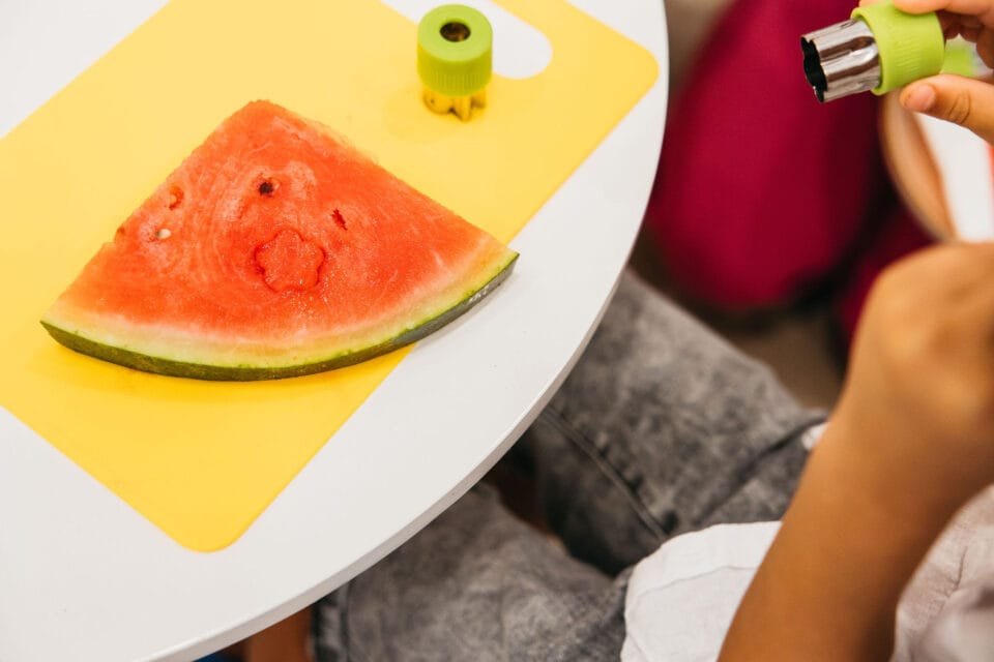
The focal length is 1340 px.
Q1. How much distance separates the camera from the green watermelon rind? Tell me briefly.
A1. The distance from the camera to the green watermelon rind is 556 mm.

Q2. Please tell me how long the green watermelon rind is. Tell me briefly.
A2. In real life, the green watermelon rind is about 190 mm long.

